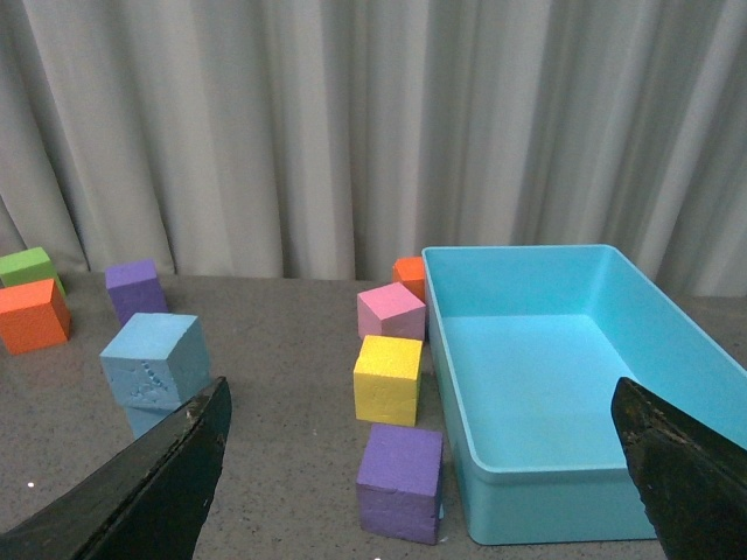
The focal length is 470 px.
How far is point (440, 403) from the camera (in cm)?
48.0
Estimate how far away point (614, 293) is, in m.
0.560
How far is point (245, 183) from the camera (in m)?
0.628
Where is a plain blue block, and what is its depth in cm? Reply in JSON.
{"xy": [156, 361], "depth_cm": 37.0}
